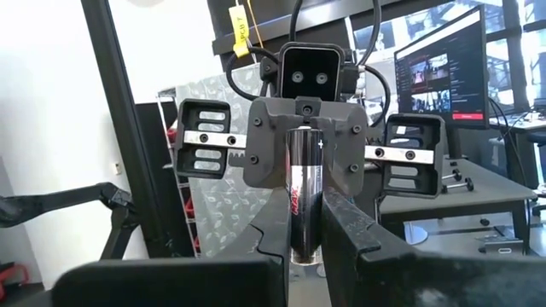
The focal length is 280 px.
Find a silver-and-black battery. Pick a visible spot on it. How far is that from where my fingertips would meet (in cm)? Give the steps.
Where the fingertips would meet: pixel (304, 200), depth ≈ 10.9 cm
Silver-and-black battery: pixel (304, 137), depth ≈ 10.5 cm
Forward = object depth − fingertip depth = 10.5 − 10.9 = -0.4 cm
Right of the fingertips ≈ -0.1 cm
Down from the fingertips ≈ -2.4 cm
Straight-line distance = √(forward² + right² + down²) = √((-0.4)² + (-0.1)² + (-2.4)²) = 2.4 cm
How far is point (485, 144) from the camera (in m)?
2.654
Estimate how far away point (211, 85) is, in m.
2.223
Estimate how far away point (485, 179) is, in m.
0.905
